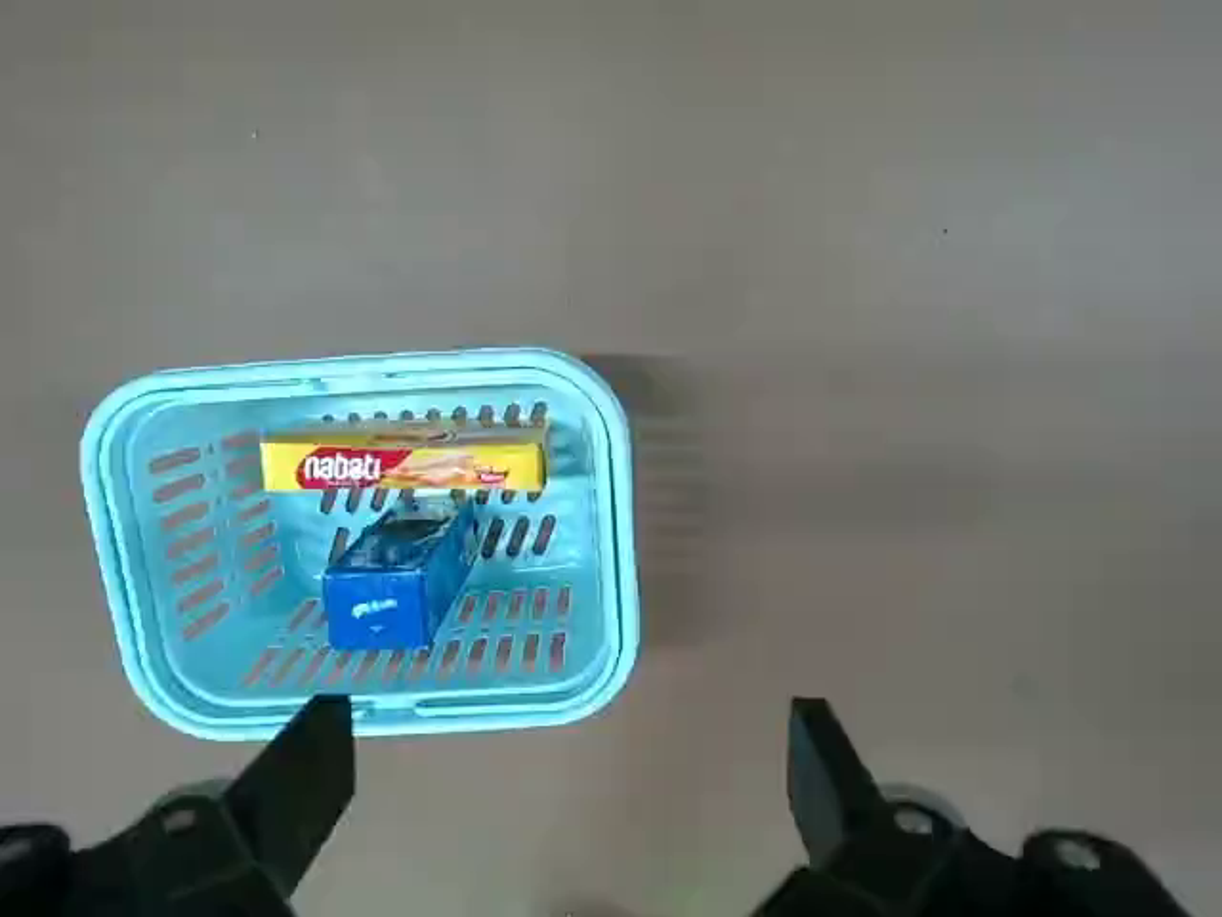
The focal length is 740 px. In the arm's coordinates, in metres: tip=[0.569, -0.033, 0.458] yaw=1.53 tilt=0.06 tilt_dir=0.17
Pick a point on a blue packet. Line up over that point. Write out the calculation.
Blue packet: at (392, 587)
Where the gripper would land: (602, 465)
Gap right in the picture ≈ -0.129 m
Gap up in the picture ≈ -0.075 m
Picture right, in the arm's axes = (cos(yaw), sin(yaw)) = (cos(1.53), sin(1.53)) = (0.041, 0.999)
Picture up, in the arm's axes = (-sin(yaw), cos(yaw)) = (-0.999, 0.041)
Move = gap right × picture right + gap up × picture up = -0.129 × (0.041, 0.999) + (-0.075) × (-0.999, 0.041) = (0.070, -0.132) m
New position = tip + move = (0.569, -0.033) + (0.070, -0.132) = (0.639, -0.165) m
Distance to move = √(0.070² + (-0.132)²) = 0.149 m
Lined up to begin with (within 0.02 m)? 0.149 ≥ 0.02, so no
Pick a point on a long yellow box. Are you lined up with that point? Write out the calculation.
Long yellow box: at (375, 453)
Where the gripper would land: (602, 465)
Gap right in the picture ≈ -0.160 m
Gap up in the picture ≈ -0.006 m
Picture right, in the arm's axes = (cos(yaw), sin(yaw)) = (cos(1.53), sin(1.53)) = (0.041, 0.999)
Picture up, in the arm's axes = (-sin(yaw), cos(yaw)) = (-0.999, 0.041)
Move = gap right × picture right + gap up × picture up = -0.160 × (0.041, 0.999) + (-0.006) × (-0.999, 0.041) = (-0.001, -0.160) m
New position = tip + move = (0.569, -0.033) + (-0.001, -0.160) = (0.568, -0.193) m
Distance to move = √((-0.001)² + (-0.160)²) = 0.160 m
Lined up (within 0.02 m)? 0.160 ≥ 0.02, so no
